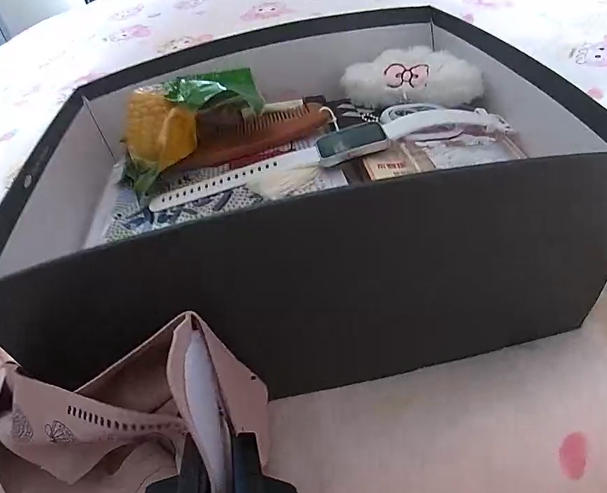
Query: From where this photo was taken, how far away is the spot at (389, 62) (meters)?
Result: approximately 0.279 metres
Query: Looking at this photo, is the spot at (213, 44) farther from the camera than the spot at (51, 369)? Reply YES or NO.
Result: YES
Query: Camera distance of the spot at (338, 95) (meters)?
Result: approximately 0.310 metres
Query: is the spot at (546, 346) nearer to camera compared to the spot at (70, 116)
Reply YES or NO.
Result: YES
